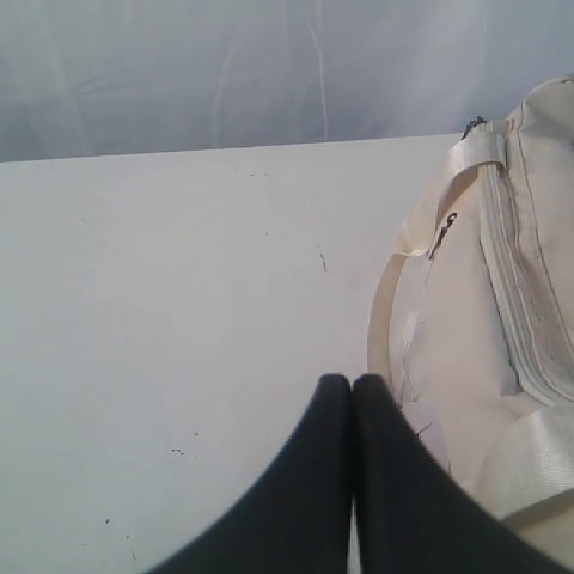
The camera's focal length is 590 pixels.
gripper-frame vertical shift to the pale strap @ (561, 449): down: 92 millimeters
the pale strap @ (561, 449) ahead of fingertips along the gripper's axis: 107 millimeters
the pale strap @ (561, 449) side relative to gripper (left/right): right
